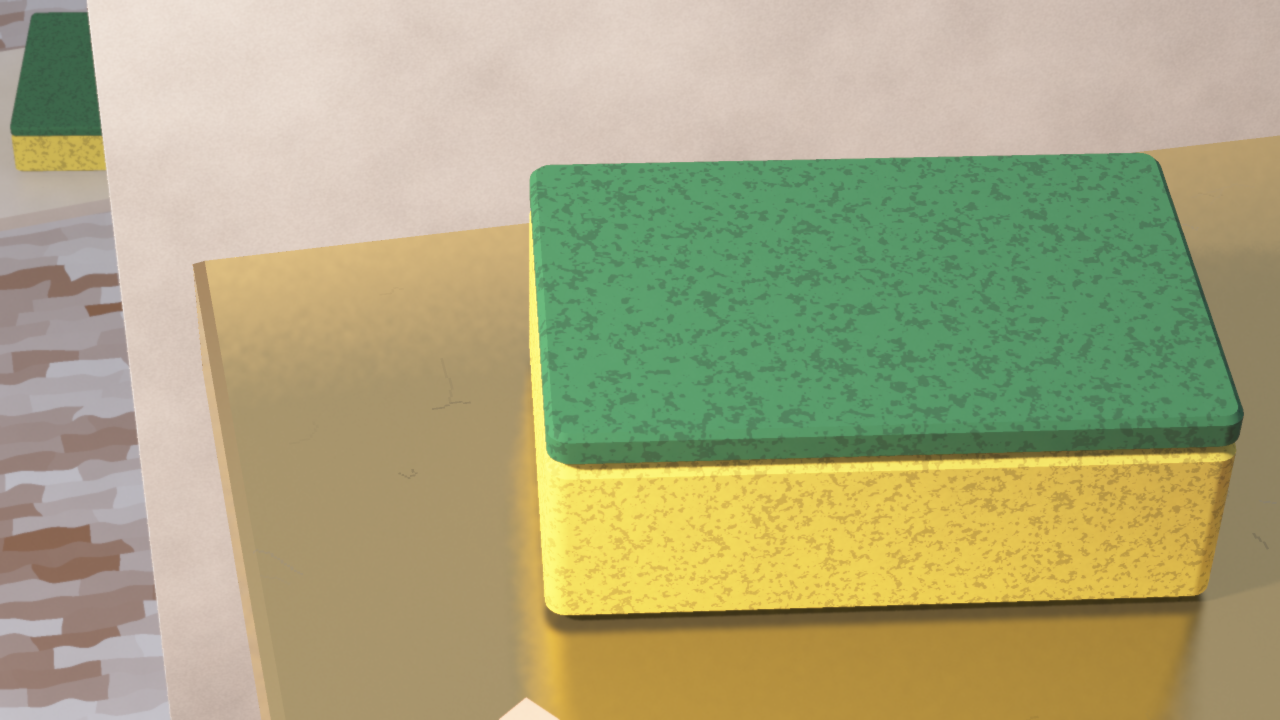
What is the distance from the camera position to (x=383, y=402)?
0.48m

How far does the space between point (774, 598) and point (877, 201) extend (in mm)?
66

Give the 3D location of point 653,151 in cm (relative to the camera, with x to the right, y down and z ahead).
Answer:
(0.3, -5.1, 72.2)

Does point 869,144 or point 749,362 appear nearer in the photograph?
point 749,362

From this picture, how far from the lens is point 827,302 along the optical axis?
439 millimetres

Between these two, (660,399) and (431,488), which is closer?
(660,399)

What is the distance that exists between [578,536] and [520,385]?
0.191 feet

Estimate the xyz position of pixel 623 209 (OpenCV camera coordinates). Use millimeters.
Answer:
(-3, -23, 455)

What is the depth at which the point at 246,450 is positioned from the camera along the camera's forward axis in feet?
1.53

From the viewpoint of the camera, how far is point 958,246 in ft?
1.48

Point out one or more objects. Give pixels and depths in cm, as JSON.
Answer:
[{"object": "sponge", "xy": [872, 384], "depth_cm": 42.5}]

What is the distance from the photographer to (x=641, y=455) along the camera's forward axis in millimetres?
418

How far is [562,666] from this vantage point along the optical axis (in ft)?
1.42

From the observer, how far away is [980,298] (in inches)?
17.35

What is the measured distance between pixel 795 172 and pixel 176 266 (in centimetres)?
28.4

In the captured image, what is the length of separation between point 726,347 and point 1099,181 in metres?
0.07

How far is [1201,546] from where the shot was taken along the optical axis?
1.434 ft
